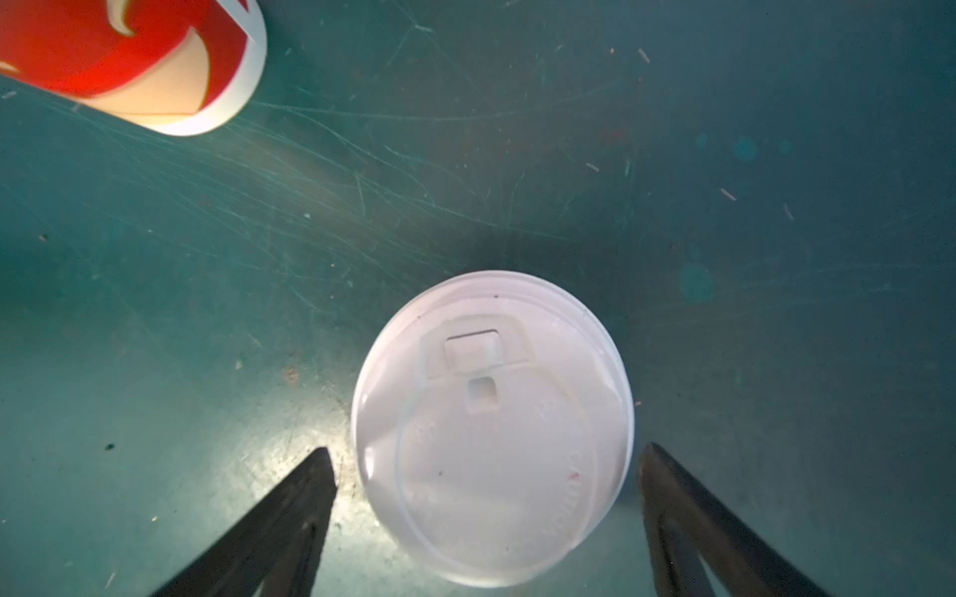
How far must the arm move sideways so the gripper is aligned with the white lid?
=> right by 0.4 centimeters
